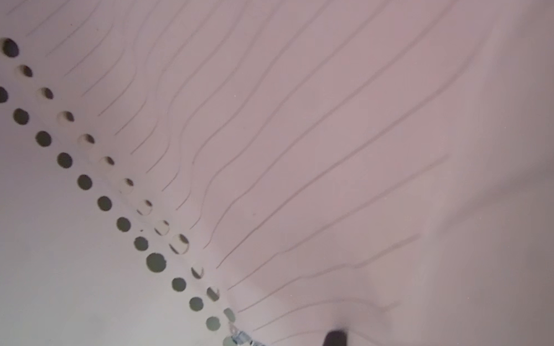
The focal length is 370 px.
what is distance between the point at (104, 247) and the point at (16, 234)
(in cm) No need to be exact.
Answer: 3 cm
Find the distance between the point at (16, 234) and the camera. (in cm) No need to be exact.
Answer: 18 cm
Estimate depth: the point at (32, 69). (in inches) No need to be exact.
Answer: 7 in
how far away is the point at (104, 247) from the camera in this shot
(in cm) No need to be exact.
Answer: 19 cm
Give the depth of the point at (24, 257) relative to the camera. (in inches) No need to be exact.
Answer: 7 in
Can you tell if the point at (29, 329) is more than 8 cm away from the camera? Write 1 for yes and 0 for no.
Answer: 1
